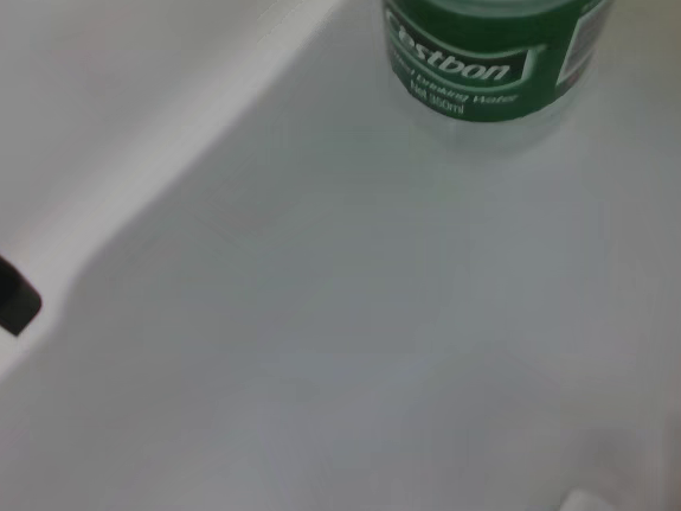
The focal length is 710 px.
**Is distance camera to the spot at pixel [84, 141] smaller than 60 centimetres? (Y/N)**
Y

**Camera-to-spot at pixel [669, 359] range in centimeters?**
around 20.4 centimetres

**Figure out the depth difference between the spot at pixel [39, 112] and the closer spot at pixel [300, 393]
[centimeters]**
around 3.5 centimetres

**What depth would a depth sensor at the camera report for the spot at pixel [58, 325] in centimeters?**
around 23.1 centimetres

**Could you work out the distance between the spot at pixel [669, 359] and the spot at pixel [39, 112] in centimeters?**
around 21.6 centimetres

